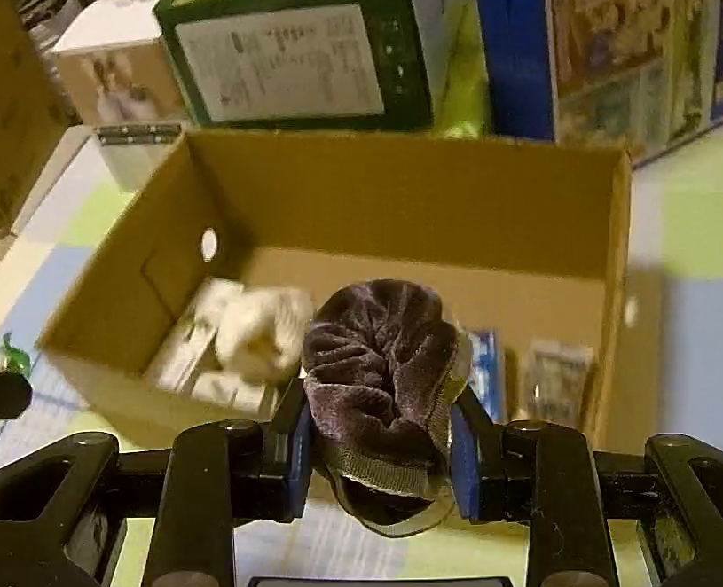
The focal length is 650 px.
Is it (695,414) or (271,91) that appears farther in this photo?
(271,91)

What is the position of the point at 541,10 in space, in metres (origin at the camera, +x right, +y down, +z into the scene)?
(0.121, -0.189, 0.406)

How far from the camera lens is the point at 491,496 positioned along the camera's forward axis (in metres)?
0.097

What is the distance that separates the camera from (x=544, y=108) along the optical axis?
18.46 inches

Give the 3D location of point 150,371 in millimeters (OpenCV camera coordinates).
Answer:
(-163, 61, 494)

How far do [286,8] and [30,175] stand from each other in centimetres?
116.0

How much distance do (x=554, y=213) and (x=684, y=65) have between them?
20.0 centimetres

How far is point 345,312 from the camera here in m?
0.146

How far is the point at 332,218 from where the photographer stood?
525 mm

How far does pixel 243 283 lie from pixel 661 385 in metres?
0.345

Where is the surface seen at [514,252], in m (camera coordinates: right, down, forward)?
(0.114, -0.030, 0.487)

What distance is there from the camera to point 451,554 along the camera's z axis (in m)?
0.384

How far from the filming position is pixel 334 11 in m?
0.426

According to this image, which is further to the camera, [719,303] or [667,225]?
[667,225]

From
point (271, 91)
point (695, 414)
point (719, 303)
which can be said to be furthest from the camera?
point (271, 91)

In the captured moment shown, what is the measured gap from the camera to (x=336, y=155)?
1.533 ft

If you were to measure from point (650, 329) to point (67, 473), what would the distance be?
44.4cm

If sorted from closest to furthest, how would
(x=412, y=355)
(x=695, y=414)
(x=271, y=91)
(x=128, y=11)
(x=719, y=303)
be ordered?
1. (x=412, y=355)
2. (x=695, y=414)
3. (x=719, y=303)
4. (x=271, y=91)
5. (x=128, y=11)

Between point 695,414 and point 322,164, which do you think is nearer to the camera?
point 695,414

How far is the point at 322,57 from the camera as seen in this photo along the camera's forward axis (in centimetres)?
45.9

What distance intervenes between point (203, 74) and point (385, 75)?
0.149m

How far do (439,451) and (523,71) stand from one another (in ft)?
1.357

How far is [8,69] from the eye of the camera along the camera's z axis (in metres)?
1.272
